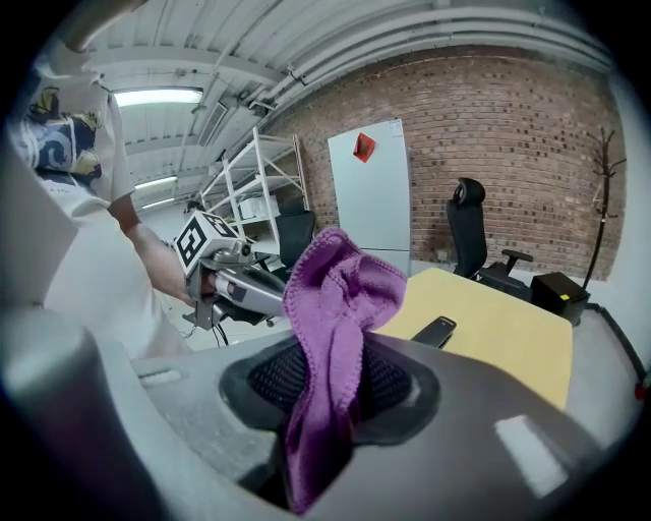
1. Estimate the camera's range to the spot at pixel (243, 277). (in mm) A rough figure will do. Digits only.
164
2. Which is closer to where the photo was taken from, the spot at pixel (235, 185) or the spot at pixel (297, 219)?
spot at pixel (297, 219)
3. How far back from the lens is the spot at pixel (435, 169) in mm? A rough figure will do. Digits only.
1066
4. Camera-wise, the spot at pixel (321, 313) or the spot at pixel (408, 238), which is closer?
spot at pixel (321, 313)
5. distance camera the spot at pixel (293, 215)
(in mm) A rough figure will do. Digits only.
1387
6. How far off is the spot at pixel (435, 169) from the spot at pixel (235, 185) in mm? A rough figure will do. Digits only.
3473
